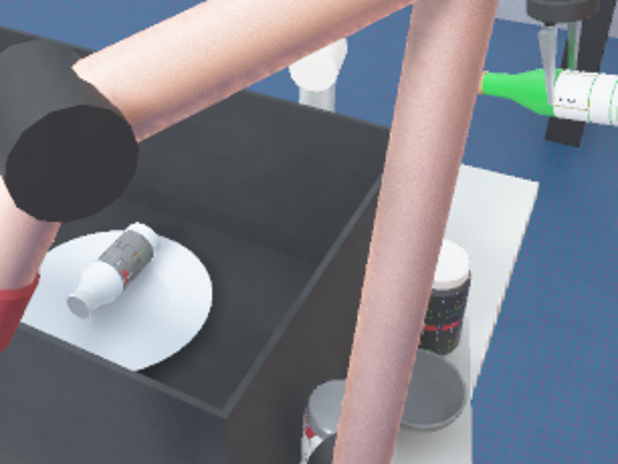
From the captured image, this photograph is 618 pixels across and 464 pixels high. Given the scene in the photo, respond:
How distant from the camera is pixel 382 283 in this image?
0.540m

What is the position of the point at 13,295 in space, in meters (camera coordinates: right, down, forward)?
(-0.126, 0.027, 0.367)

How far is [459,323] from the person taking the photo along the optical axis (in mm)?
948

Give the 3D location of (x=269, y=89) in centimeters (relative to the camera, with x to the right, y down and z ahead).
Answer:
(-13.0, -47.1, 288.2)

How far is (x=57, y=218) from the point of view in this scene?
33.9 centimetres

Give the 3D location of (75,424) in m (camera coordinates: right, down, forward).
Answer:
(-0.193, 0.159, 0.728)

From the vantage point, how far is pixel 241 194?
3.462ft

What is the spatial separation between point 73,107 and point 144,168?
79.9 centimetres

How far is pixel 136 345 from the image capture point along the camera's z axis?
95.0 cm

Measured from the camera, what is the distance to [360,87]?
290.7cm

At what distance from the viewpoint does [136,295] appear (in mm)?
1013

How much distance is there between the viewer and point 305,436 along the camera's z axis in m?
0.750

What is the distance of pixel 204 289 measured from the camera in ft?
3.320

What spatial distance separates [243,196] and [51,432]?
39.5cm
